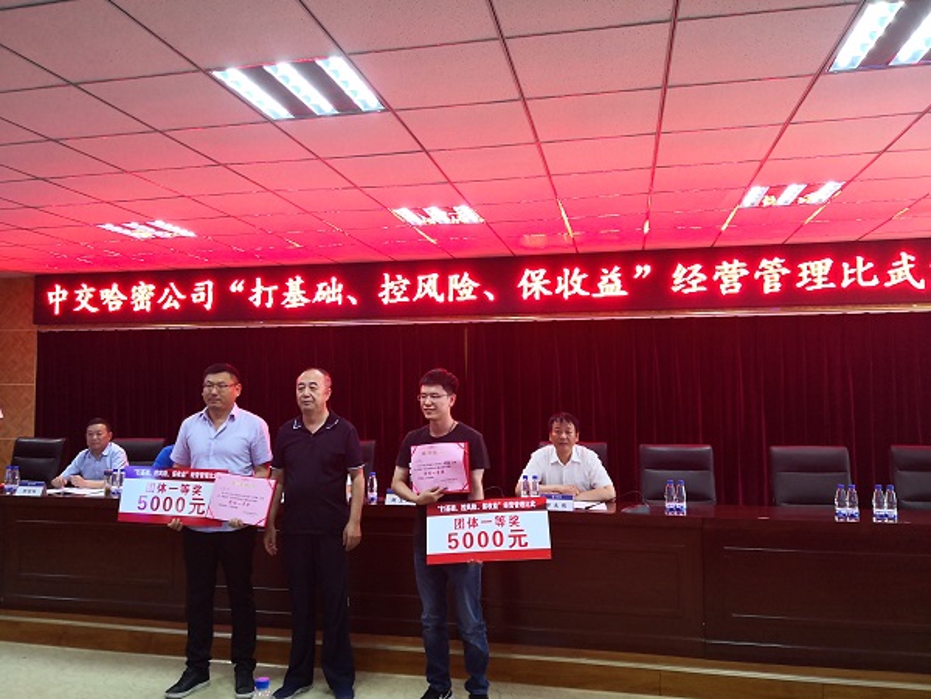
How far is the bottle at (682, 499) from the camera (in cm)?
410.9
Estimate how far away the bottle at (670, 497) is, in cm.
411.0
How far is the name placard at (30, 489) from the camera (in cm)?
494.2
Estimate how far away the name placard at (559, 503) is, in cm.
426.6
